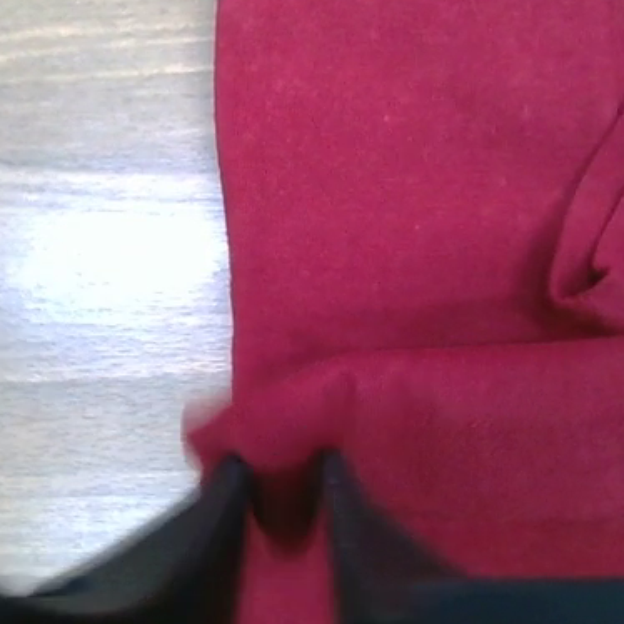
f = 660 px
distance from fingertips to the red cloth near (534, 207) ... 89 millimeters.
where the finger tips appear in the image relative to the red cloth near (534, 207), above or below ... Below.
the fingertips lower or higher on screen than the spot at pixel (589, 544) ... Higher.
